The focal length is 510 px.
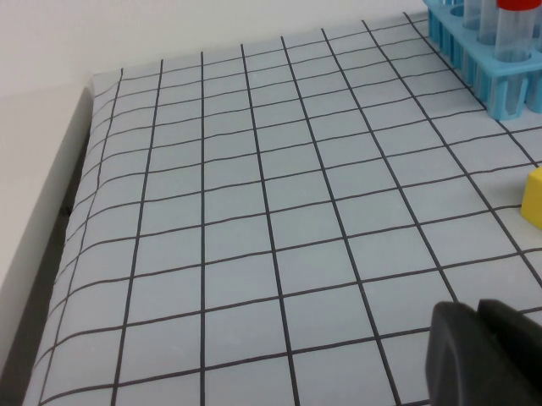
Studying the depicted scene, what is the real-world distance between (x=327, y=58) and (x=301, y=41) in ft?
0.202

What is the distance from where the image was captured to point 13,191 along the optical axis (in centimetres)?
45.6

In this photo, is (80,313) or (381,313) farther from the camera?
(80,313)

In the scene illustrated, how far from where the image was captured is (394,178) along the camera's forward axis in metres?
0.374

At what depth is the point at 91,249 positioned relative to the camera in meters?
0.366

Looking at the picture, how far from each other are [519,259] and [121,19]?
0.486 m

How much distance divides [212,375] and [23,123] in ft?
1.346

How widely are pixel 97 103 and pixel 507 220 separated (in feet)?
1.383

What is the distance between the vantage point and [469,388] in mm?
79

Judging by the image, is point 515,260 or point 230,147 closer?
point 515,260

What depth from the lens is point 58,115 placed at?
560 millimetres

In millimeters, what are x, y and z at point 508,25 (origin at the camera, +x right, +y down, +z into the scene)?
(165, -128, 363)

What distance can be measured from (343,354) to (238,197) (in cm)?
15.6

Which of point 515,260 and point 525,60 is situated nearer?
point 515,260

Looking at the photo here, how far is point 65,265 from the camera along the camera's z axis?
0.369 meters

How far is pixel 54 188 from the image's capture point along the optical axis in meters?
0.474

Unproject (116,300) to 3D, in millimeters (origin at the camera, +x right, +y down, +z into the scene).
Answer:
(-97, 57, 323)

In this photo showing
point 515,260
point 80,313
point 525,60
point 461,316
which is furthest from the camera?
point 525,60

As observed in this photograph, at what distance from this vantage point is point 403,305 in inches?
11.27

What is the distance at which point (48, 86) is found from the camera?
622 millimetres

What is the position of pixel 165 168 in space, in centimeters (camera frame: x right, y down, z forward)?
(-8.9, -3.4, 43.0)

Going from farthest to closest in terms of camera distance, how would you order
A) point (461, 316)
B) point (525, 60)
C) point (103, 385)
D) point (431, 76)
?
point (431, 76) > point (525, 60) > point (103, 385) > point (461, 316)

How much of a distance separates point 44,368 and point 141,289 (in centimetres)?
6.9
